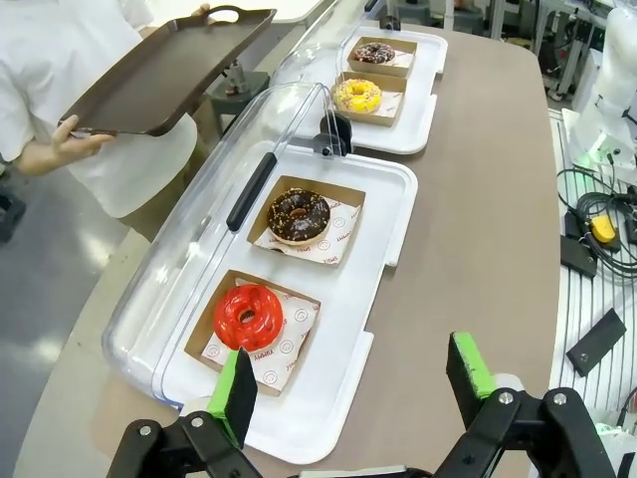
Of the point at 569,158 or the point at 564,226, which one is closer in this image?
the point at 564,226

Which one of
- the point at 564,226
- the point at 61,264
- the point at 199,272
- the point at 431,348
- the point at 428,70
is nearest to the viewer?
the point at 199,272

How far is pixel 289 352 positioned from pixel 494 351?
269mm

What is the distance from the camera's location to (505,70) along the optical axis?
0.727m

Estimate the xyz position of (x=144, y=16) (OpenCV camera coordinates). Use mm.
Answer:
(-420, -556, 686)

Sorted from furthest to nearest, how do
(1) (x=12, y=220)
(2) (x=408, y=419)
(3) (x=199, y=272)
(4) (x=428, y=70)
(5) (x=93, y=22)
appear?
(1) (x=12, y=220)
(4) (x=428, y=70)
(5) (x=93, y=22)
(2) (x=408, y=419)
(3) (x=199, y=272)

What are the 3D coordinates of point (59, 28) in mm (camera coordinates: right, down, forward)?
(-482, -404, 461)

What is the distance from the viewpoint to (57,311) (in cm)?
150.2

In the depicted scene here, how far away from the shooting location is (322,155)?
23.30 inches

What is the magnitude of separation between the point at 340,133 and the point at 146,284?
15.77 inches

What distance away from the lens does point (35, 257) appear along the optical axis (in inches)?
67.47

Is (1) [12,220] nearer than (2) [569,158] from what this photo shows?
No

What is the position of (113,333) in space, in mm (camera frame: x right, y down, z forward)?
(-199, 87, 308)

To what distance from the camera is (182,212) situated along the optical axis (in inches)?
14.33

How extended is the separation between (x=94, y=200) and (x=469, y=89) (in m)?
2.039

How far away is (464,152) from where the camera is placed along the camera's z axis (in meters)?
0.596

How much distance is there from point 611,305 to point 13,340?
2490 mm

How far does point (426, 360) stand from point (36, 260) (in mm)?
2219

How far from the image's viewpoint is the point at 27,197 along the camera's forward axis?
6.569ft

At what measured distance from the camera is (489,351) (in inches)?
16.59

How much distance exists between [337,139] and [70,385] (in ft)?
5.236

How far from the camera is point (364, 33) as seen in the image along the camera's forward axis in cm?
81.5

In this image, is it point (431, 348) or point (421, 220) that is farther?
point (421, 220)
